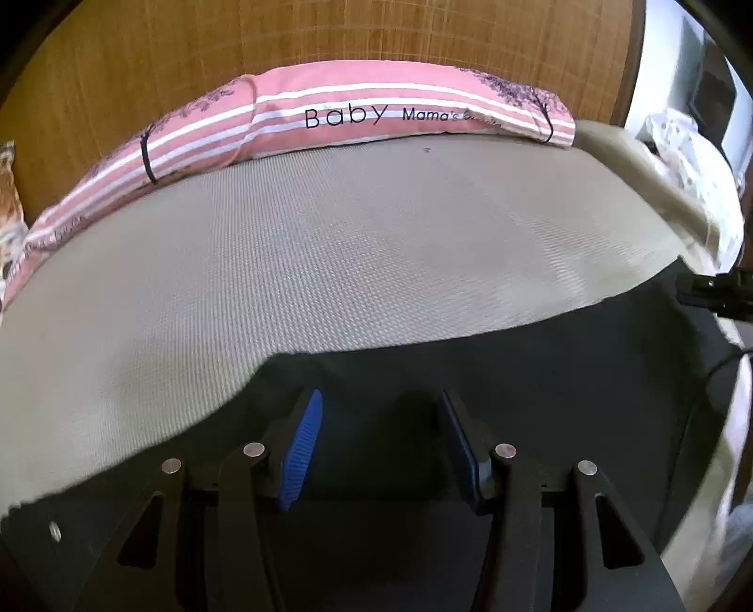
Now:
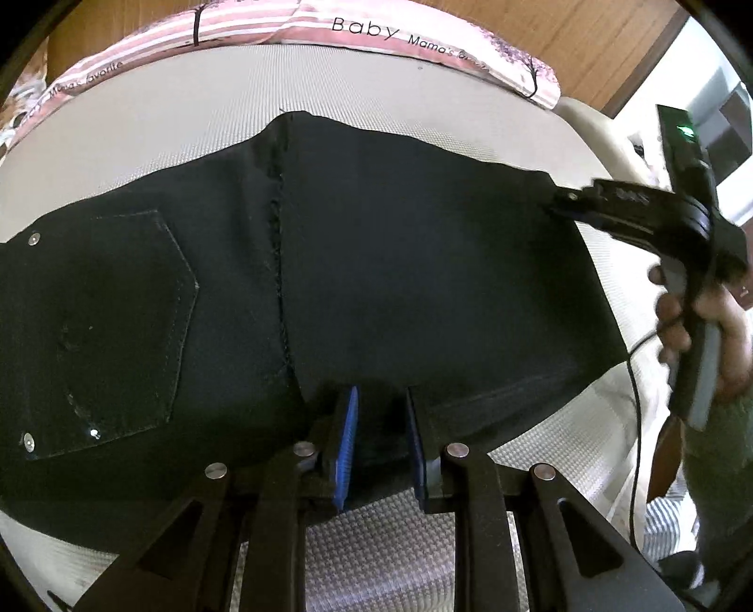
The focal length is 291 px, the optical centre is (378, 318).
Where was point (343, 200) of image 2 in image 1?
[397, 506]
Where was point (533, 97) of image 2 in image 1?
[551, 139]
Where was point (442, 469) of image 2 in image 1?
on the gripper
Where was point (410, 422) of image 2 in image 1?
on the gripper
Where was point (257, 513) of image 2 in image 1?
on the gripper
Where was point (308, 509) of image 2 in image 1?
on the gripper
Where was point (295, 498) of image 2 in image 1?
on the gripper
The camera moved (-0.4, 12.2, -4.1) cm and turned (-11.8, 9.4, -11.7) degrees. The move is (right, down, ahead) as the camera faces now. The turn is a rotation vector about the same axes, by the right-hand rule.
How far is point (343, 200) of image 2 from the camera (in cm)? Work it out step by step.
Match in image 1: (397, 506)
Lens distortion: too large to triangulate
Estimated depth ≈ 15.5 cm
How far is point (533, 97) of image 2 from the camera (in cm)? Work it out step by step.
Match in image 1: (551, 139)
Lens distortion: too large to triangulate
Estimated depth ≈ 39.3 cm
